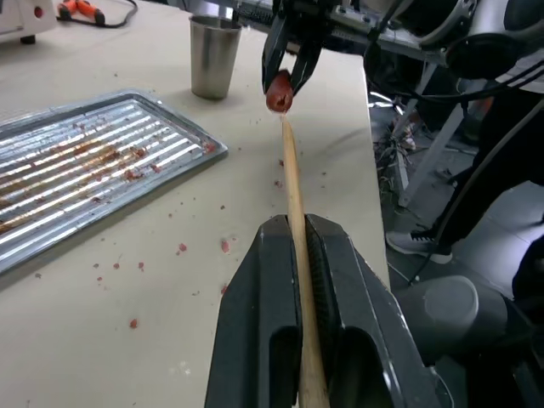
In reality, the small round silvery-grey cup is 54 mm wide.
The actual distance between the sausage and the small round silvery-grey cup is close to 199 mm.
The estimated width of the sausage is 20 mm.
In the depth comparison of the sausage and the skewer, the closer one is the skewer.
